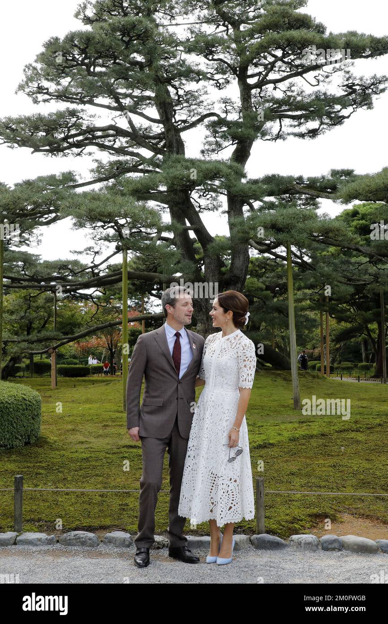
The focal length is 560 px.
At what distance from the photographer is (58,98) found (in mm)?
13891

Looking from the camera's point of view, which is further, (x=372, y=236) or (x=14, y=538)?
(x=372, y=236)

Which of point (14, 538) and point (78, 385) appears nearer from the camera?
point (14, 538)

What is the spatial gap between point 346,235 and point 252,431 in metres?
5.03

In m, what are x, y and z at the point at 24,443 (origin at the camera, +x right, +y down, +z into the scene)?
(-2.41, 1.87, 7.96)

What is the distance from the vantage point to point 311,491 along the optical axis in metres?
5.68

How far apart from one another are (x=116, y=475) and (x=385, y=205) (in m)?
8.07

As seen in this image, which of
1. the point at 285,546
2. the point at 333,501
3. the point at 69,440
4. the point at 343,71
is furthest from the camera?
the point at 343,71

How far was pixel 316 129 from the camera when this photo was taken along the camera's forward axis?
1512 cm

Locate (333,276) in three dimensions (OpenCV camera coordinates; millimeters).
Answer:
(3732, -956, 15039)

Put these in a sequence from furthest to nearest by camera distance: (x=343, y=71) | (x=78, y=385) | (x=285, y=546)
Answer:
(x=78, y=385) → (x=343, y=71) → (x=285, y=546)

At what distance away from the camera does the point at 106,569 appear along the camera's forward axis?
11.7 feet

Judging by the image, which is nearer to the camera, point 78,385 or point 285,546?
point 285,546

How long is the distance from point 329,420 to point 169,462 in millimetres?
7328

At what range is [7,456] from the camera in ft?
23.9

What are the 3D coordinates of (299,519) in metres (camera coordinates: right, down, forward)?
(0.90, 1.77, 4.79)

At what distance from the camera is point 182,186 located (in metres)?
11.8

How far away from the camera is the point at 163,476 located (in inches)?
250

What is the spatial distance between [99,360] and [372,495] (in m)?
36.9

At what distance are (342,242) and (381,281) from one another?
3.26 meters

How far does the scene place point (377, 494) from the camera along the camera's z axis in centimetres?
454

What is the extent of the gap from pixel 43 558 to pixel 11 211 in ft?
30.0

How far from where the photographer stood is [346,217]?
2134cm
